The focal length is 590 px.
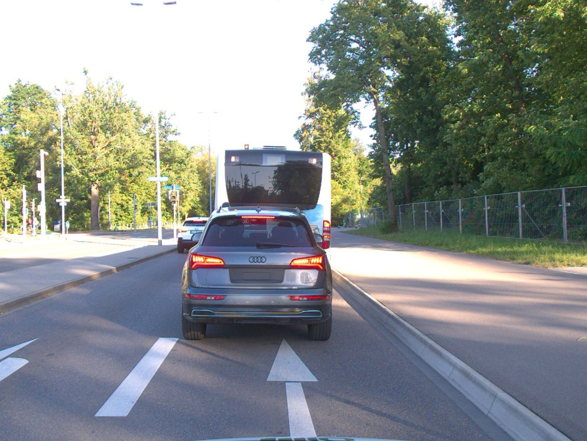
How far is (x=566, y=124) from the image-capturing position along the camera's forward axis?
63.9 ft

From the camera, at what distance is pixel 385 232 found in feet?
129

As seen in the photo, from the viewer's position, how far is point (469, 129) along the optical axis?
30.2 m

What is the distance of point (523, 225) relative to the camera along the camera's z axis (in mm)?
25185

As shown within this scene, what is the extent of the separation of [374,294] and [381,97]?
31251 mm

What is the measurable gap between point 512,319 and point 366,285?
428 centimetres

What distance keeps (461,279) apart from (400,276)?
147 cm

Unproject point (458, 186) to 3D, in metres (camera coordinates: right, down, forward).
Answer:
(9.53, -1.90, 34.57)

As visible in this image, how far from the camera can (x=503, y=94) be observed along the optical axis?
94.8ft

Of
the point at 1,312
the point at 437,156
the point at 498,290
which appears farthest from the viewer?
the point at 437,156

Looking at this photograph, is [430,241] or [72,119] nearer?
[430,241]

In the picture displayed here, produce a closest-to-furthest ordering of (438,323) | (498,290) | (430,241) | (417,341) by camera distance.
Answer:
(417,341), (438,323), (498,290), (430,241)

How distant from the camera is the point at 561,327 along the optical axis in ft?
23.5

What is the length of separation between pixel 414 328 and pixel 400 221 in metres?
38.0

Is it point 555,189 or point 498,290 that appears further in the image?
point 555,189

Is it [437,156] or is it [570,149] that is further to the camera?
[437,156]

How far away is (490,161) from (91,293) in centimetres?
2193

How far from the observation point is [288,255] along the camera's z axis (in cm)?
671

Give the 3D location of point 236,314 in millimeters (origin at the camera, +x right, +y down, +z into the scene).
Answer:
(-652, 1010, 6701)

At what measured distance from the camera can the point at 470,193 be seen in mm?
34282

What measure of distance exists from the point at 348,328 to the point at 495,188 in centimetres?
2259

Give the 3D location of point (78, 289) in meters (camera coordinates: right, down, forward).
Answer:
(-4.58, 1.39, 12.49)

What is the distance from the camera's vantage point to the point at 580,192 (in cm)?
2194
